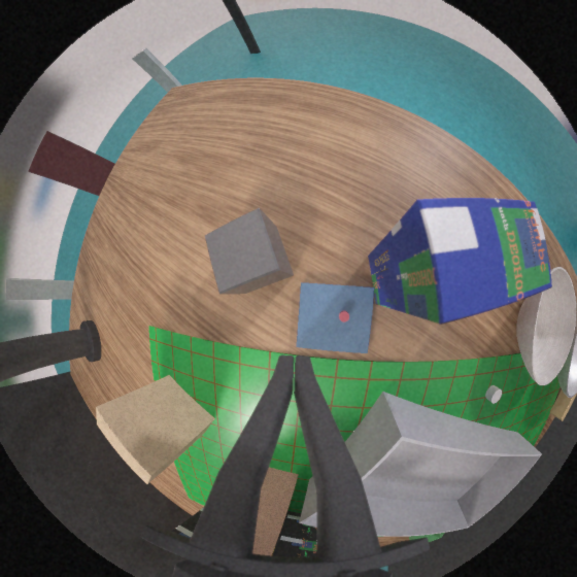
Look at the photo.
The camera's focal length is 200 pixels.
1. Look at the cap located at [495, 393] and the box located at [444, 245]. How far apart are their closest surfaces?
14.0 centimeters
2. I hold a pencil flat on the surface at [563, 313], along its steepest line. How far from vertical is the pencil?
29°
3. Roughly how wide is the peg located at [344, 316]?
0.8 centimeters
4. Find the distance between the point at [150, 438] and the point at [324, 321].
20.7 centimeters
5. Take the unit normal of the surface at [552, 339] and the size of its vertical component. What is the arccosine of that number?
55°
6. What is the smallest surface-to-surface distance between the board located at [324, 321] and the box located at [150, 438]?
15.0 centimeters
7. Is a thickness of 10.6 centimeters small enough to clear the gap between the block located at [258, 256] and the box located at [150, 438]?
yes
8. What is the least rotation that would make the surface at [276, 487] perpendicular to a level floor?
0°
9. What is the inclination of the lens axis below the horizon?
77°
